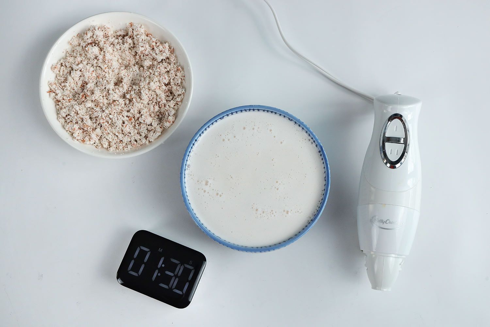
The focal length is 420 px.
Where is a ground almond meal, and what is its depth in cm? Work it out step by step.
Pixel: (117, 87)
Edges: (53, 99), (184, 75)
Span in the image = √((184 − 53)² + (99 − 75)²) = 133 px
True span ≈ 14.5 cm
Depth = focal length × true span ÷ span in the image = 420 × 14.5 ÷ 133 = 45.8 cm
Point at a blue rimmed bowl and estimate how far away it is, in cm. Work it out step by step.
Pixel: (253, 109)
Edges: (223, 244), (283, 111)
Span in the image = √((283 − 223)² + (244 − 111)²) = 146 px
True span ≈ 15.3 cm
Depth = focal length × true span ÷ span in the image = 420 × 15.3 ÷ 146 = 44.0 cm
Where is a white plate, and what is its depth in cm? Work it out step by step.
Pixel: (114, 24)
Edges: (43, 108), (183, 48)
Span in the image = √((183 − 43)² + (108 − 48)²) = 152 px
True span ≈ 16.5 cm
Depth = focal length × true span ÷ span in the image = 420 × 16.5 ÷ 152 = 45.6 cm
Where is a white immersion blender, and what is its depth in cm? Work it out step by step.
Pixel: (389, 189)
Edges: (381, 289), (397, 93)
Span in the image = √((397 − 381)² + (289 − 93)²) = 197 px
True span ≈ 20.2 cm
Depth = focal length × true span ÷ span in the image = 420 × 20.2 ÷ 197 = 43.1 cm
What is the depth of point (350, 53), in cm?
49.0
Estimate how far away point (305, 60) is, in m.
0.49
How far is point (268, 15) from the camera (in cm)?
49.1
